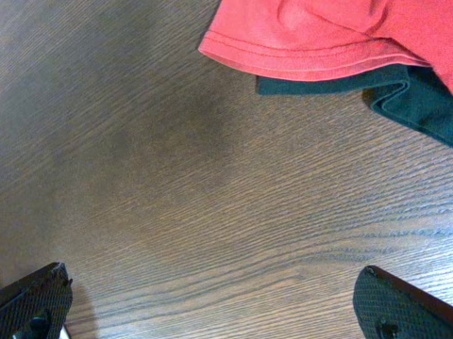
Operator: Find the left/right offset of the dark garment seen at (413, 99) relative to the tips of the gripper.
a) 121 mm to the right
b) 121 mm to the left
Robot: a
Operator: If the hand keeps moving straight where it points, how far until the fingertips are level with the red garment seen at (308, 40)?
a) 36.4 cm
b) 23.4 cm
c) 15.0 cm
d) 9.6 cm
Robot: c
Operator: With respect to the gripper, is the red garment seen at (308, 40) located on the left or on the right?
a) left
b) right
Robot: b
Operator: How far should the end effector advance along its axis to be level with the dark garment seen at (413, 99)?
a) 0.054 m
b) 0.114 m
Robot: b
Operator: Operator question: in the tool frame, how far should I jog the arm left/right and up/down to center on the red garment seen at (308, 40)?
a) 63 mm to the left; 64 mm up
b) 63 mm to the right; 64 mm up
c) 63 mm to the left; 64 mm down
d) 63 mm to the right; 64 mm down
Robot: b
